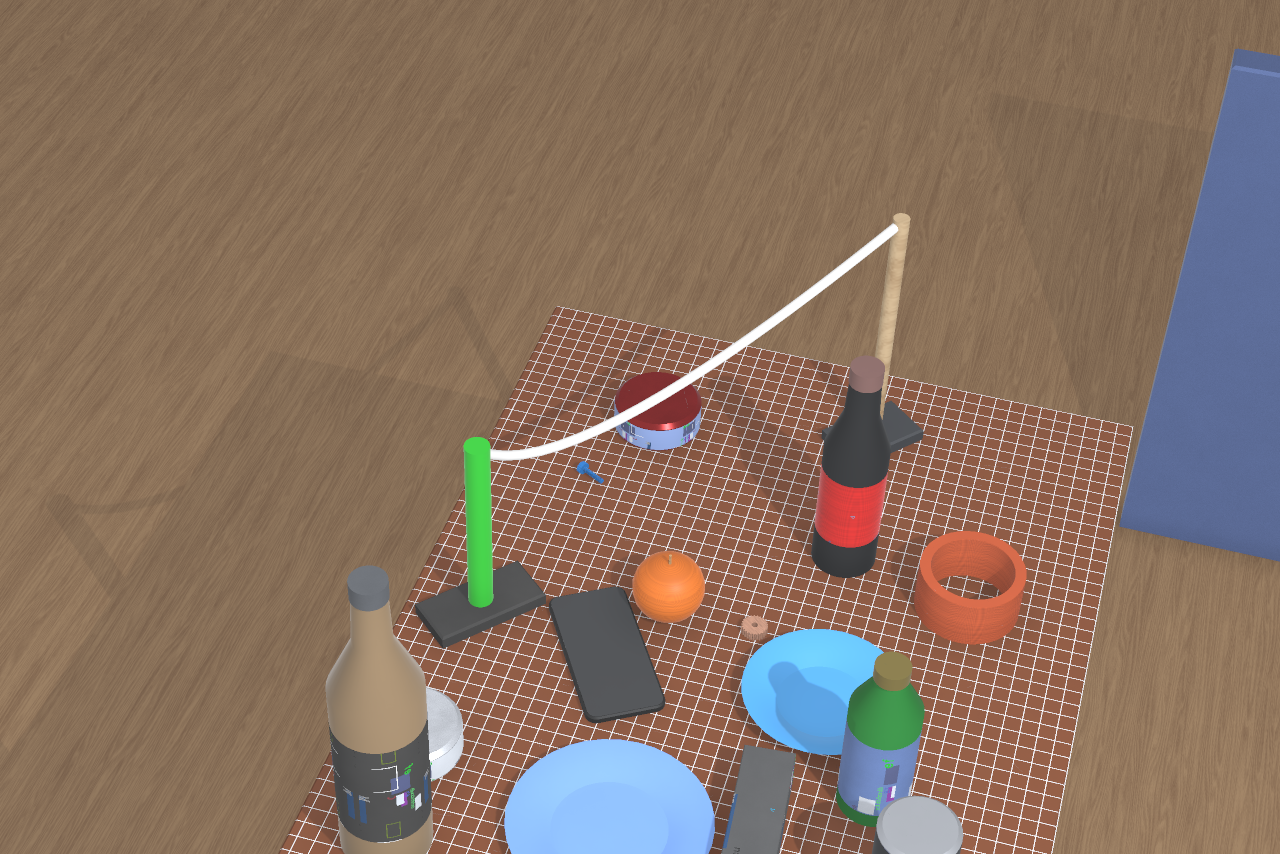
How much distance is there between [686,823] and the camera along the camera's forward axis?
1841 millimetres

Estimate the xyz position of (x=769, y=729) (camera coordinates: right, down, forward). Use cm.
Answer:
(11.0, 25.7, 190.9)

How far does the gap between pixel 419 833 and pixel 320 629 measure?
1.441 m

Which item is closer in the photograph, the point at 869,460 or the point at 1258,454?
the point at 869,460

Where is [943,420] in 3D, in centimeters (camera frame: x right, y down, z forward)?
(30.2, -0.6, 223.3)

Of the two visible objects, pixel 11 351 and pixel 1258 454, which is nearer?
pixel 1258 454

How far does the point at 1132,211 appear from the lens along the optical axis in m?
4.010

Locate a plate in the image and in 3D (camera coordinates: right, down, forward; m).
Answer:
(807,686), at (0.147, 0.227, 1.964)

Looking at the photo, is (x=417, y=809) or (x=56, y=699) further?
(x=56, y=699)

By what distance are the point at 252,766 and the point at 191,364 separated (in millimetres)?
847

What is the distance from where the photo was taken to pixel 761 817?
1.812 meters

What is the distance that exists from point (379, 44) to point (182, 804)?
1845mm

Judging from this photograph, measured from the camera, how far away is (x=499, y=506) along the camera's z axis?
2124 millimetres

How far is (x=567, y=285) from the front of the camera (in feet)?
12.485

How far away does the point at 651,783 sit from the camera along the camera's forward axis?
73.79 inches

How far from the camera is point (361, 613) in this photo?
1.638 m

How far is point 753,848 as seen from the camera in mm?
1789

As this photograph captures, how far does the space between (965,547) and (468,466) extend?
47.5cm

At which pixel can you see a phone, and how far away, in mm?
(606,655), 1978 mm
